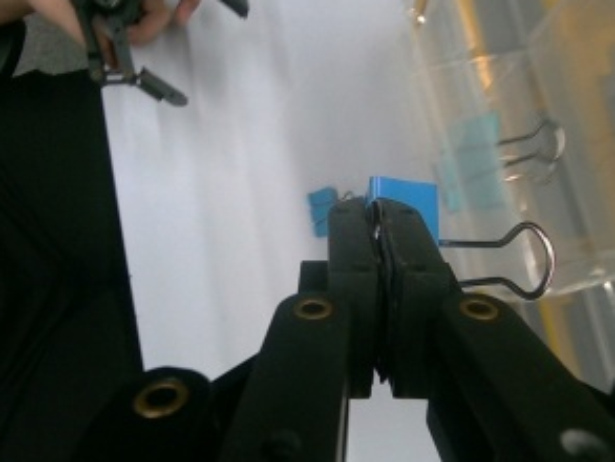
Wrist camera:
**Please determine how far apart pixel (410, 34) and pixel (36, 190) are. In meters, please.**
Close to 0.428 m.

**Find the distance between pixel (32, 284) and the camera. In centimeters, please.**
Depth: 49.5 cm.

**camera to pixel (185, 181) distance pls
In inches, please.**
I'd say 17.4 in.

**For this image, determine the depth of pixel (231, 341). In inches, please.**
That's 16.6 in.

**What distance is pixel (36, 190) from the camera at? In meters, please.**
Close to 0.505 m.

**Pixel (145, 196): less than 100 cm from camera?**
Yes.

